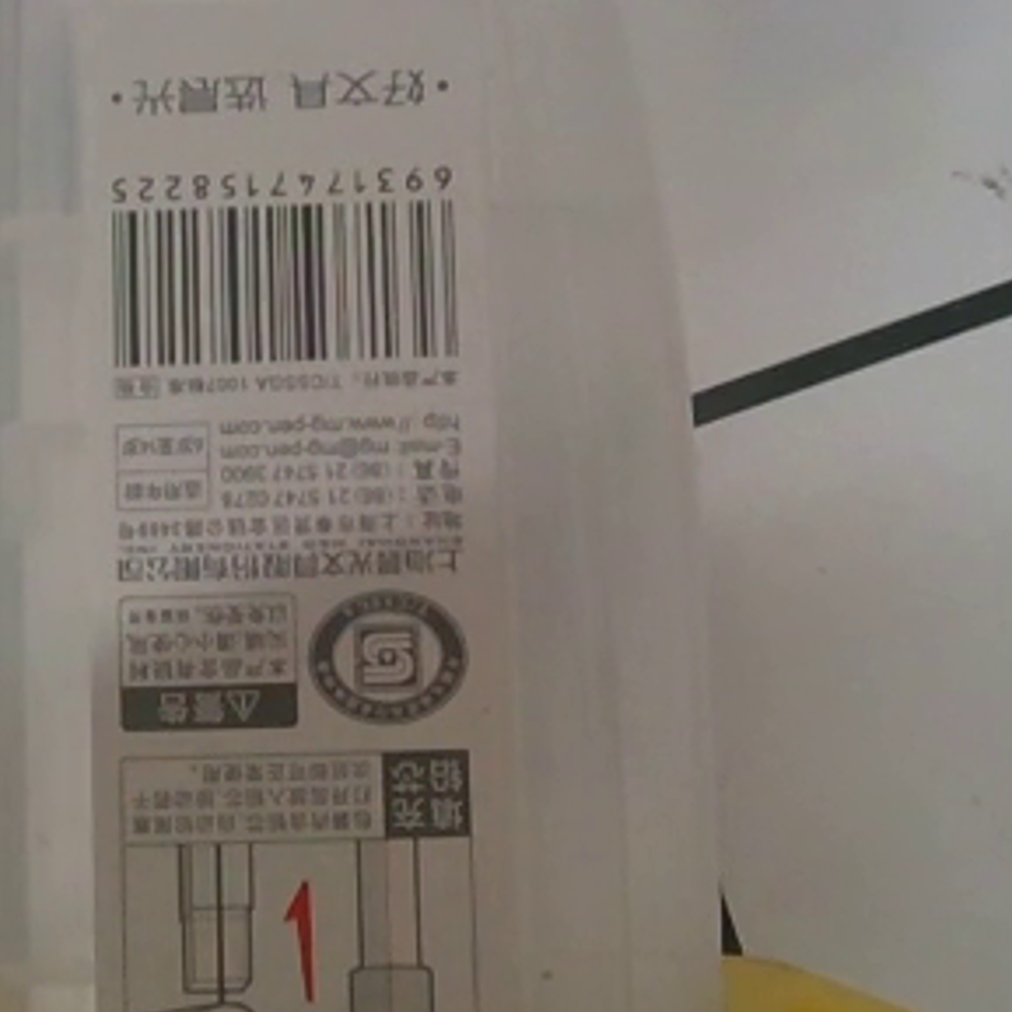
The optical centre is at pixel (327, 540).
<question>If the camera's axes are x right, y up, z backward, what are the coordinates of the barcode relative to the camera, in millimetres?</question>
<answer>(-6, 14, -77)</answer>
